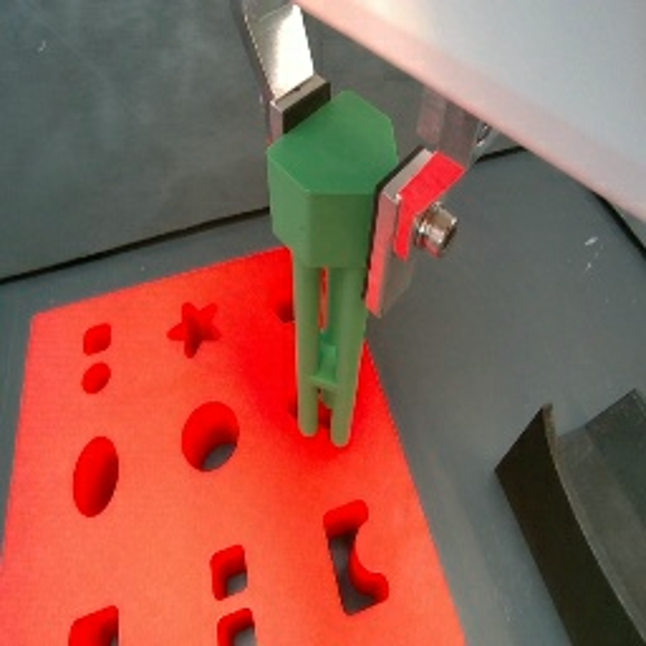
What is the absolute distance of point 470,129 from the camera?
96 millimetres

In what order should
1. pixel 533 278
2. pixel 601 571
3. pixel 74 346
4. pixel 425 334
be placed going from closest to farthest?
pixel 601 571 < pixel 74 346 < pixel 425 334 < pixel 533 278

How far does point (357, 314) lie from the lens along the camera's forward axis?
160 millimetres

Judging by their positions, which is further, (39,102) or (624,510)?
(39,102)

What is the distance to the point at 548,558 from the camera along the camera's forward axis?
24.7 cm

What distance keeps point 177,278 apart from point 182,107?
5.76 inches

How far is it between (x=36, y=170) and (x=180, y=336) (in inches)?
7.77

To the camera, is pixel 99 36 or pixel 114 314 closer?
pixel 114 314

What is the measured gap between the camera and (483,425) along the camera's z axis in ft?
1.002

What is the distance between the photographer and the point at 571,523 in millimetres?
223

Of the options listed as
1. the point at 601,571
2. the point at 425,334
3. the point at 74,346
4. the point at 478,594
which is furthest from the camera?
the point at 425,334

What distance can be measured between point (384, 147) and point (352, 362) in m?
0.075

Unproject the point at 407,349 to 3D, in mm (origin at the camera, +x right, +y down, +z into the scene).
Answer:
(78, 15, 336)

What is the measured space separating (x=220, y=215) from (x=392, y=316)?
0.185 metres

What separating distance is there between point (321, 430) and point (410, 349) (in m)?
0.121

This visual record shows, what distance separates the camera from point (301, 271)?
155mm

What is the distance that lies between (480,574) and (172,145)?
369mm

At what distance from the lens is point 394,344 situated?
33.8cm

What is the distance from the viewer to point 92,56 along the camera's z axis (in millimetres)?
348

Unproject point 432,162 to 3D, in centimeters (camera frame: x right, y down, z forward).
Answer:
(3.2, -3.4, 10.9)

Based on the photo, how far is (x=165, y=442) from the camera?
9.59 inches

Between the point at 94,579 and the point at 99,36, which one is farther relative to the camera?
the point at 99,36

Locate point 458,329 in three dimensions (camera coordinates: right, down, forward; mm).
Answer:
(125, 2, 346)
